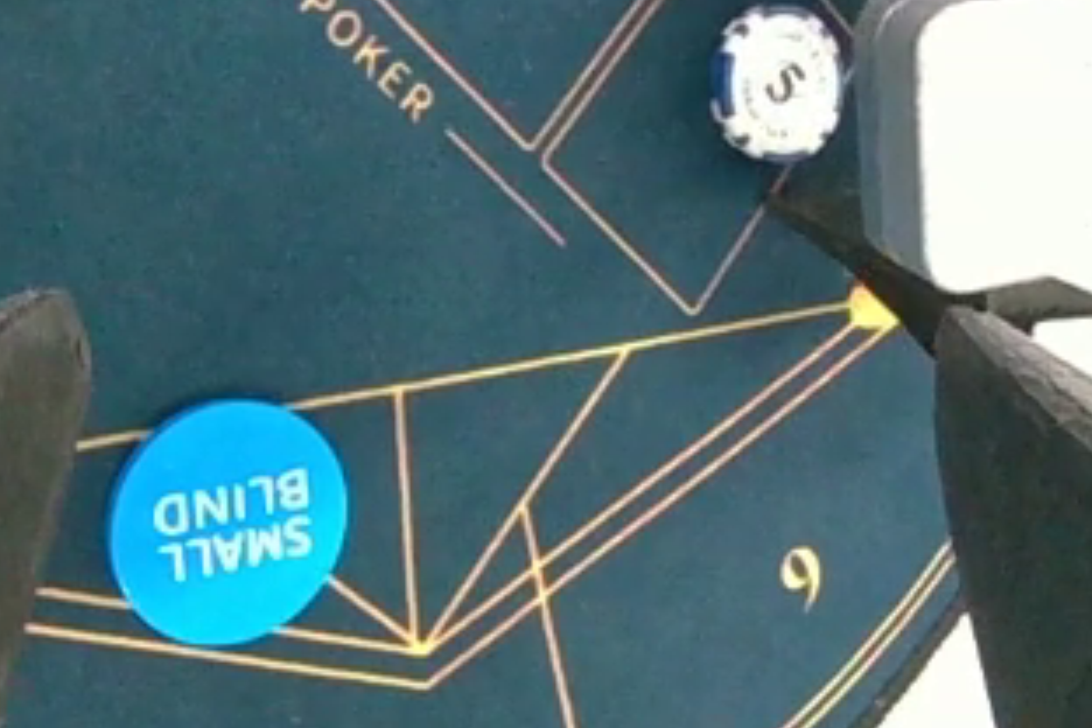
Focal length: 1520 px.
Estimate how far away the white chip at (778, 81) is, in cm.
38.5
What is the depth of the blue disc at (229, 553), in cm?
31.0
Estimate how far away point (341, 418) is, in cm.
32.6
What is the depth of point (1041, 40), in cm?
20.5
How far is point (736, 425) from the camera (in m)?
0.386
